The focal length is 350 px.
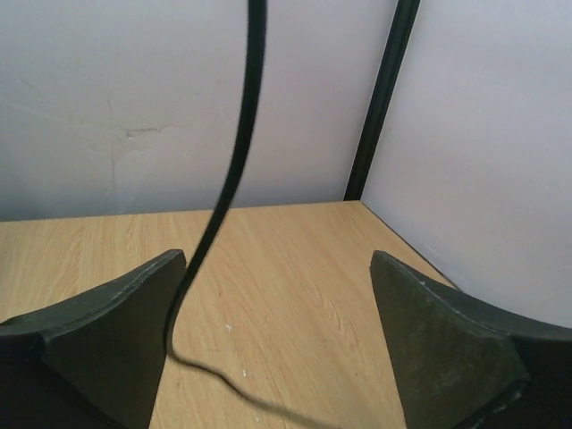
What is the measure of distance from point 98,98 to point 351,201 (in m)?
0.55

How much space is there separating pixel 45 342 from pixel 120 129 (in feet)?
2.03

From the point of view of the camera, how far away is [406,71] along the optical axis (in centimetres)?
70.7

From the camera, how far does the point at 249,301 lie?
1.606 feet

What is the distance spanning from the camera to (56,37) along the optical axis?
1.656 feet

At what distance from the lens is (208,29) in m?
0.57

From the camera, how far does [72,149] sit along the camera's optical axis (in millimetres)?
594

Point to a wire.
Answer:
[234, 170]

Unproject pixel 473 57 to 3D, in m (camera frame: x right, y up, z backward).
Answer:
(0.306, 0.262, -0.573)

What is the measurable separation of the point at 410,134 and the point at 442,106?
0.09m

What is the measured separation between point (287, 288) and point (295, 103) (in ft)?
1.24

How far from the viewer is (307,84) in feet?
2.26

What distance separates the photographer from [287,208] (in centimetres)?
74.0

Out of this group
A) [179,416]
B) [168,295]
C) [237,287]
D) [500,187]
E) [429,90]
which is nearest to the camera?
[168,295]

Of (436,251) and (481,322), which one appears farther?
(436,251)

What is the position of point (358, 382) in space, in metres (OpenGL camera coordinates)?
(0.083, -0.193, -0.407)

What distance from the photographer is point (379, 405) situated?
0.39 meters

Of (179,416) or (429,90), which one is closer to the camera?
(179,416)
